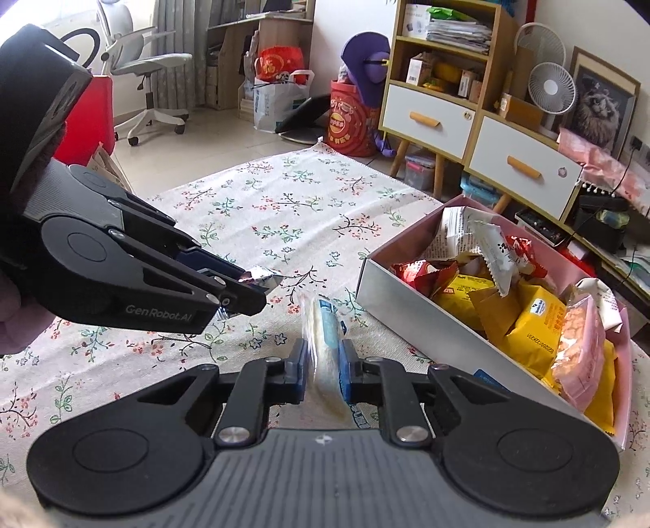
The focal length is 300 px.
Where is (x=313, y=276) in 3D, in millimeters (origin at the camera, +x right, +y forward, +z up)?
(-8, 264, 0)

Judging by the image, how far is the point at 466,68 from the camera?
852 millimetres

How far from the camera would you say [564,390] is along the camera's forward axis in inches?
5.07

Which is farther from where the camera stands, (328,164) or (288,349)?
(328,164)

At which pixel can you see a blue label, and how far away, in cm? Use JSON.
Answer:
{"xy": [325, 341], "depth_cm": 12.9}

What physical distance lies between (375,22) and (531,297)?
148.3cm

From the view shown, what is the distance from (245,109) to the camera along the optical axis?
1.65 meters

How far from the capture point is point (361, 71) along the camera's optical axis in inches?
39.94

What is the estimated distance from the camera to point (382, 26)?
40.62 inches

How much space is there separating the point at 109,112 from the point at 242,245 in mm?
378

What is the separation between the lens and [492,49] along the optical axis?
613 mm

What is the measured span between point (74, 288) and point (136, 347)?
140 millimetres

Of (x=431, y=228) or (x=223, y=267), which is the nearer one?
(x=223, y=267)

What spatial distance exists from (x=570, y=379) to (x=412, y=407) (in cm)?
14.6

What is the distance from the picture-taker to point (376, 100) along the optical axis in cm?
108.1

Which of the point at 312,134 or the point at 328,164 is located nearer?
the point at 328,164

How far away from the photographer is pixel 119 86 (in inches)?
58.26

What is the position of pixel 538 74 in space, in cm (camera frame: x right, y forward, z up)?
(70.2, 62.2, 65.9)
